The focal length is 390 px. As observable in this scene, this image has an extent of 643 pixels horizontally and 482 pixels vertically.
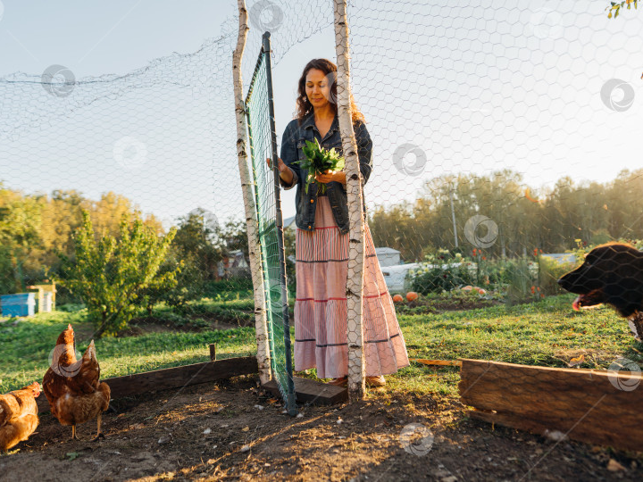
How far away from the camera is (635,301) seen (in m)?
2.10

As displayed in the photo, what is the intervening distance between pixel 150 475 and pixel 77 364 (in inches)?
44.1

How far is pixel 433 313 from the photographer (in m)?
7.24

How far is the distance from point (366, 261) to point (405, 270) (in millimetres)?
8088

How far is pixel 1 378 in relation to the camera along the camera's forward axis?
466 cm

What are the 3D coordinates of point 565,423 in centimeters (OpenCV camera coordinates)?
(103, 77, 163)

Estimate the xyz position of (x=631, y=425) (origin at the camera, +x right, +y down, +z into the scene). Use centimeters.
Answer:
(117, 70, 146)

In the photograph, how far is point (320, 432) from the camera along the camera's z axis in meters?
2.05

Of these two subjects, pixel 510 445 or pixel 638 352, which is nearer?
pixel 510 445

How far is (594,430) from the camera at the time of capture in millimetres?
1547

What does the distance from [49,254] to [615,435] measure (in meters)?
9.92

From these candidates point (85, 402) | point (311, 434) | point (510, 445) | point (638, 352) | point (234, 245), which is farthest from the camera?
point (234, 245)

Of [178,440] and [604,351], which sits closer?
[178,440]

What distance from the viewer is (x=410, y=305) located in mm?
8283

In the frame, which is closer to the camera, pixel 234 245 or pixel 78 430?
pixel 78 430

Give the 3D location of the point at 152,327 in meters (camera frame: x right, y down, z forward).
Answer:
(-3.87, 1.97, 8.93)

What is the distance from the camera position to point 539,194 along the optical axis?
2233 millimetres

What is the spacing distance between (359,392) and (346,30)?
7.27ft

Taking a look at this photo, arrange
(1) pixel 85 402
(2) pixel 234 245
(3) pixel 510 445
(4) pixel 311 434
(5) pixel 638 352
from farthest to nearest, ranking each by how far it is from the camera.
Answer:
(2) pixel 234 245 > (5) pixel 638 352 > (1) pixel 85 402 > (4) pixel 311 434 > (3) pixel 510 445

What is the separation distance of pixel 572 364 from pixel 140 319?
8.87 m

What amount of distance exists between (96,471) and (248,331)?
5436 mm

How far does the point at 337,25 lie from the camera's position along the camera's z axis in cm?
238

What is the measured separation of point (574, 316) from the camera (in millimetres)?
5451
